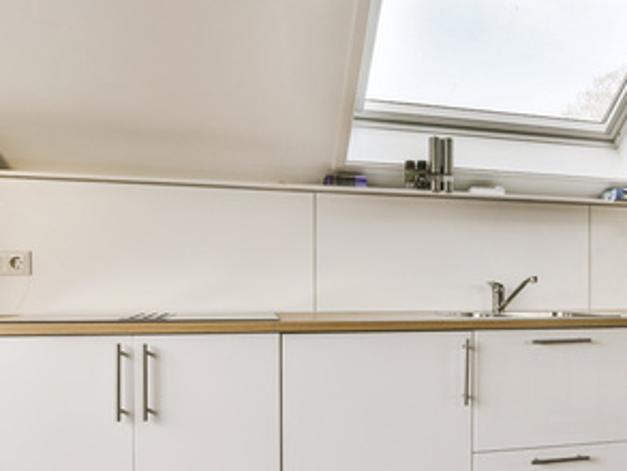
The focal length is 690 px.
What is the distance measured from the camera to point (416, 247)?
116 inches

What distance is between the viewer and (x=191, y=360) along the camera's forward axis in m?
2.20

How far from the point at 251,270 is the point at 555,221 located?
4.38ft

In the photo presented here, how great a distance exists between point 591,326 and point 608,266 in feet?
2.57

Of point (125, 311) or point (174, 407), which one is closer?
point (174, 407)

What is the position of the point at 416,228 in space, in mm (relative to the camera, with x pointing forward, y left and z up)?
(2944, -448, 29)

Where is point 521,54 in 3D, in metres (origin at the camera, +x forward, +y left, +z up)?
(3.00, -0.92, 0.80)

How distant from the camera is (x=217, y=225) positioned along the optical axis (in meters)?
2.87

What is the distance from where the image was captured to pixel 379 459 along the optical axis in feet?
7.27

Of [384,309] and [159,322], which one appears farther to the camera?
[384,309]

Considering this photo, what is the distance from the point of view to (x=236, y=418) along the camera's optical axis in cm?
219

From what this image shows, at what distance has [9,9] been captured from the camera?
2547 millimetres

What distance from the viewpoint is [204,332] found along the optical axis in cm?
221

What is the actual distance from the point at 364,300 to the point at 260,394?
0.82m

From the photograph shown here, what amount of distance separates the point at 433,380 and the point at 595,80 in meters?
1.71

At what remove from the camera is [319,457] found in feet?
7.22

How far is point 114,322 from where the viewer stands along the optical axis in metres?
2.24

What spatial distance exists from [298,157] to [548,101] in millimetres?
1196

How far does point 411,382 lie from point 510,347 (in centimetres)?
37

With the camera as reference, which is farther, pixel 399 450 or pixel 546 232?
pixel 546 232

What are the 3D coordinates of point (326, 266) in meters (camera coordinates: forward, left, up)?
(2.89, -0.07, -0.13)
